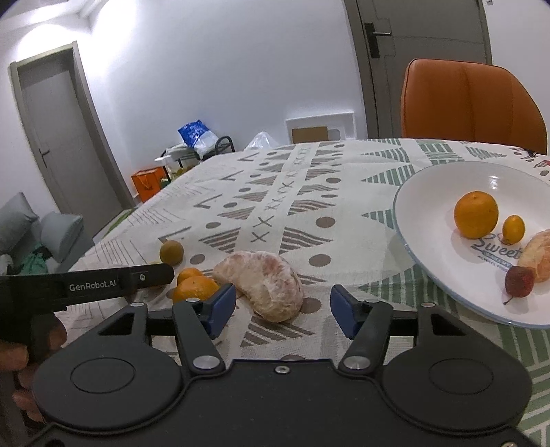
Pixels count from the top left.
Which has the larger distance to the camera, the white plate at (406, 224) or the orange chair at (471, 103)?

The orange chair sits farther back.

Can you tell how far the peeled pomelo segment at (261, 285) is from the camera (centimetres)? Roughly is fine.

That's 19 centimetres.

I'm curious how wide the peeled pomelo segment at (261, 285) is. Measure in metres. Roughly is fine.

0.04 metres or so.

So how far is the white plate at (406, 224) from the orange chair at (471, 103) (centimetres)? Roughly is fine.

They're about 63 centimetres apart.

